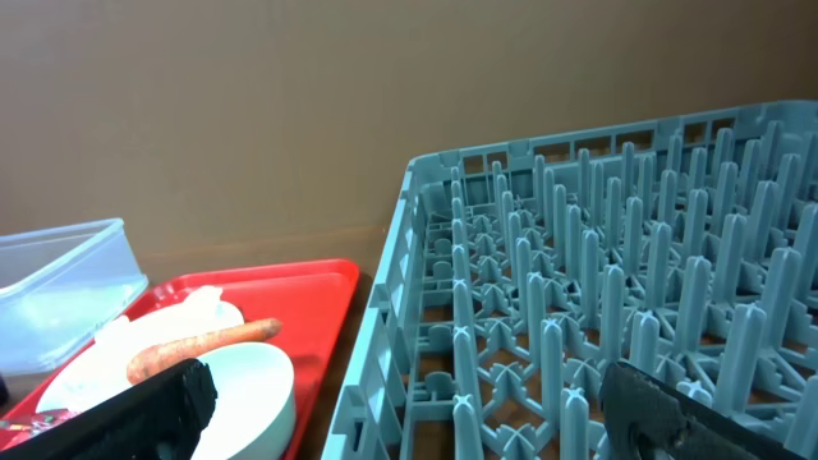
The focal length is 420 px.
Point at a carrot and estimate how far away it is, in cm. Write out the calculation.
Pixel: (185, 346)
Opposite edges: (126, 370), (276, 320)
Apparent span = sqrt((276 - 126)^2 + (370 - 320)^2) = 158 px
Physical span ≈ 14.0 cm
Distance = focal length * physical span / apparent span = 420 * 14.0 / 158 = 37.2 cm
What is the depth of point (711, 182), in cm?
49.1
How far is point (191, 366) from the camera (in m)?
0.088
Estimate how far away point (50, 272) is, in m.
0.450
